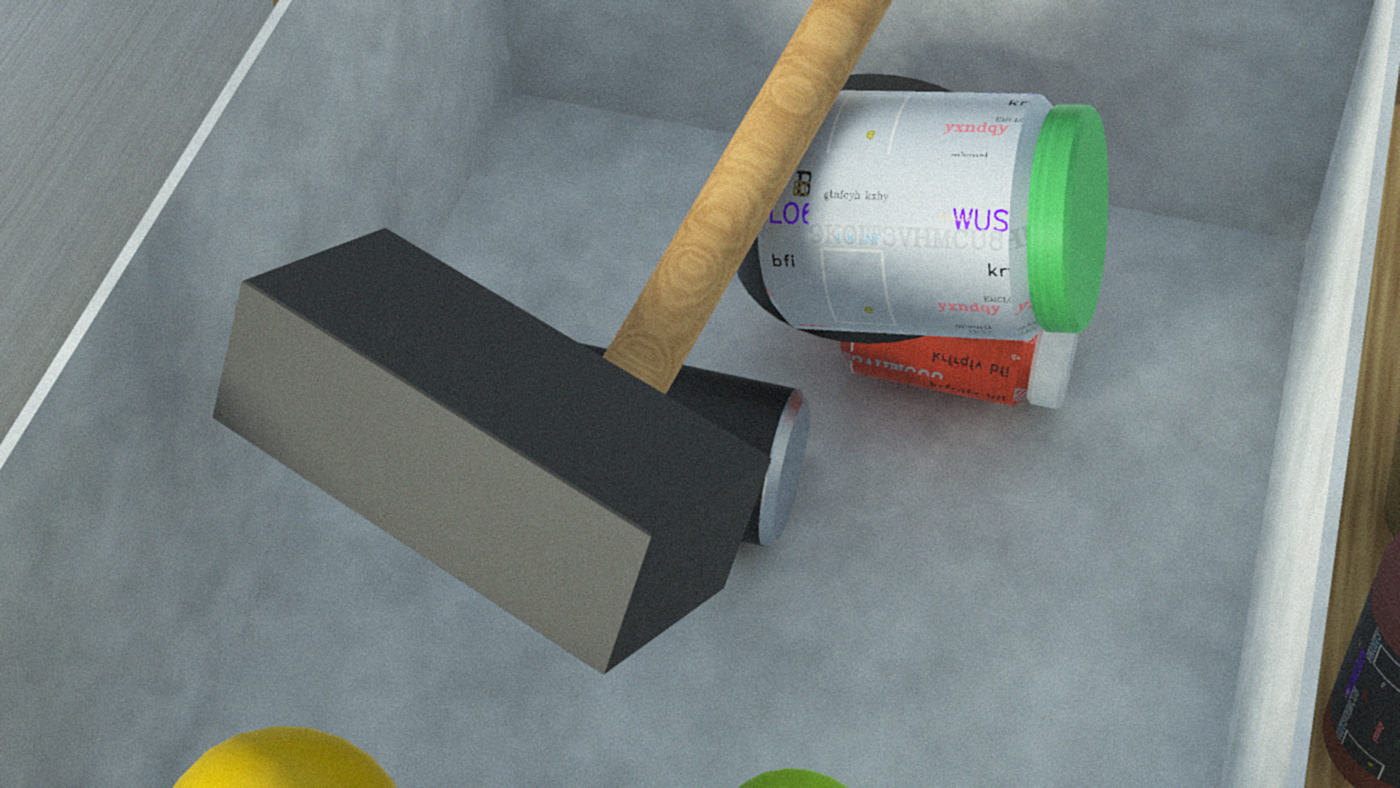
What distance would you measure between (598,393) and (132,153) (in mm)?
520

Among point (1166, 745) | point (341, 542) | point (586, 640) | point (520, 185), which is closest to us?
point (586, 640)

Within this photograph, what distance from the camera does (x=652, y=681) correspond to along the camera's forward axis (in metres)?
0.882

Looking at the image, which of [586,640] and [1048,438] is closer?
[586,640]

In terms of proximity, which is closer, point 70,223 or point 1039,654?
point 1039,654

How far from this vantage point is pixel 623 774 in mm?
855

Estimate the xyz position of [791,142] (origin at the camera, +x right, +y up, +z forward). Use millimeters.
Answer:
(32, 88, 772)

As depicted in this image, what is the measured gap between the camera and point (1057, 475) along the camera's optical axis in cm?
94.5

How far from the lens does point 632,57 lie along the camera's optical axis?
1063mm

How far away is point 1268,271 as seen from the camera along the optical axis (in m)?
1.019

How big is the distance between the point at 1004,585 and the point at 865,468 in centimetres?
8.2

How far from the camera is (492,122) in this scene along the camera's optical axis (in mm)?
1082

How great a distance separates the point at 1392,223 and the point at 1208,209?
89 mm

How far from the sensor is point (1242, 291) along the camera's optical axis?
101.1 cm

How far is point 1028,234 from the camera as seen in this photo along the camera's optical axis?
76.6cm

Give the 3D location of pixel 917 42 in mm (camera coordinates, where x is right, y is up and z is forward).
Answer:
(99, 160, 1006)

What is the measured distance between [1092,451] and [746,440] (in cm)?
16.8
